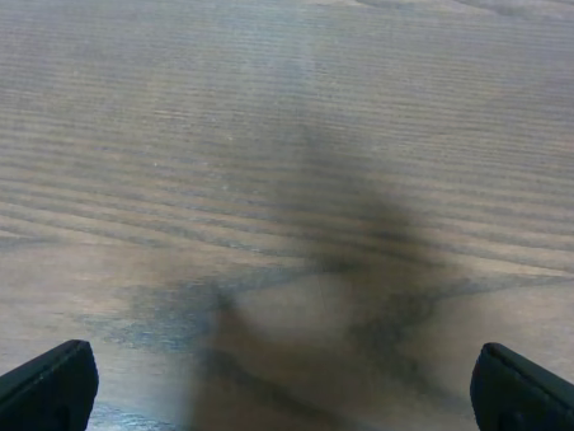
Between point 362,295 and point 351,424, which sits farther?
point 362,295

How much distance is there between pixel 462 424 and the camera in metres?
0.171

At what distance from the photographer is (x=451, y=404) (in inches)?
6.83

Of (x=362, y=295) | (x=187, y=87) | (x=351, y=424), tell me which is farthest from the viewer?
(x=187, y=87)

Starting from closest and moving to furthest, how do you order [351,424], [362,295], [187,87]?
[351,424] → [362,295] → [187,87]

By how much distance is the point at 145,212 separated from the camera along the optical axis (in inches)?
8.11

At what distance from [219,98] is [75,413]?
18.8 centimetres

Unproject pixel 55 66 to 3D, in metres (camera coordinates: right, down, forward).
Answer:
(-0.141, -0.090, 0.246)

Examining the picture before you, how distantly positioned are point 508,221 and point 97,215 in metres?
0.208

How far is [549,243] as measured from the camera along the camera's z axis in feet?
0.679

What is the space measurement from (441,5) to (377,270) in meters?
0.197

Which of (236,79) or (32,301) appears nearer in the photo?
(32,301)

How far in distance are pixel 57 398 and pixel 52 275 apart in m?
0.128

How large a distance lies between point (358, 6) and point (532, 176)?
155 mm

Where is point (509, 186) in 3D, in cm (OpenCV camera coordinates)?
(11.9, -1.6, 22.1)

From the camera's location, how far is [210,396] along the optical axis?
0.172 metres

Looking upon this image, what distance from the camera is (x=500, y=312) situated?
0.627 feet

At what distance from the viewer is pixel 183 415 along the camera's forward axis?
0.168 metres

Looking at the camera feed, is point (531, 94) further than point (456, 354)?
Yes

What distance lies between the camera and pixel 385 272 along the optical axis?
19.7cm

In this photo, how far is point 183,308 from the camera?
0.613ft

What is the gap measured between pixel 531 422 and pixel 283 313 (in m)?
0.122

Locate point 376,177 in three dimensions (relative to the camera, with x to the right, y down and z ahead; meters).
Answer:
(0.047, -0.020, 0.220)
